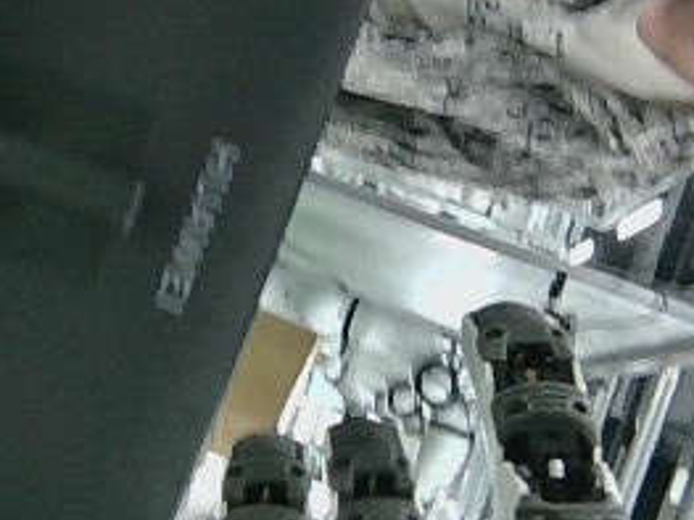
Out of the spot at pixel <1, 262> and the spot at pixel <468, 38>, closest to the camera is the spot at pixel <1, 262>.
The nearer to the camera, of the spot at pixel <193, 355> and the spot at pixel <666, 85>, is the spot at pixel <193, 355>.
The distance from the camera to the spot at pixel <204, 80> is 0.757m.
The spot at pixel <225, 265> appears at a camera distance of 0.747m.
